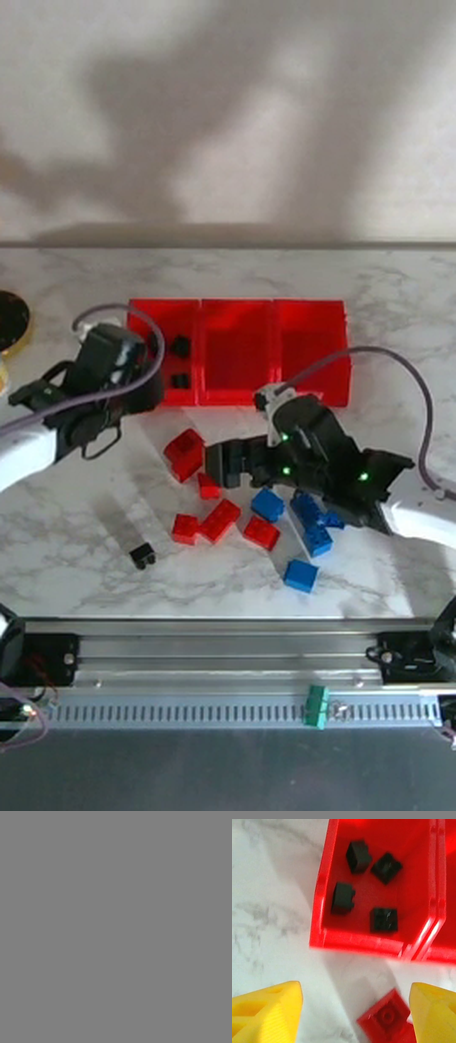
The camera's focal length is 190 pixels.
**Question:** camera to the containers seen at 359,942 distance pls
No need to be exact.
**Answer:** 21 cm

